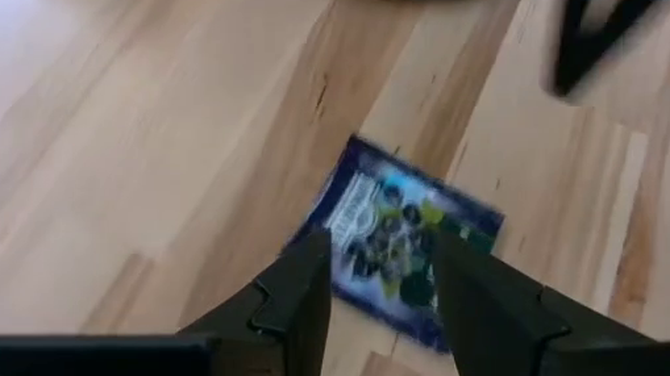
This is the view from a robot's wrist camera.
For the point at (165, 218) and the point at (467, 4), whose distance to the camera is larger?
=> point at (467, 4)
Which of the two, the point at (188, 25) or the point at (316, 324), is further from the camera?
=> point at (188, 25)
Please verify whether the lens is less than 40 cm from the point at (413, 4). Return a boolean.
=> True
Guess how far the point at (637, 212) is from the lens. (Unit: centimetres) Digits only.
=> 19.1
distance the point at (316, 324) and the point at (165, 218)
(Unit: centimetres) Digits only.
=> 11.1
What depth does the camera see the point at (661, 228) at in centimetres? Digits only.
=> 19.0
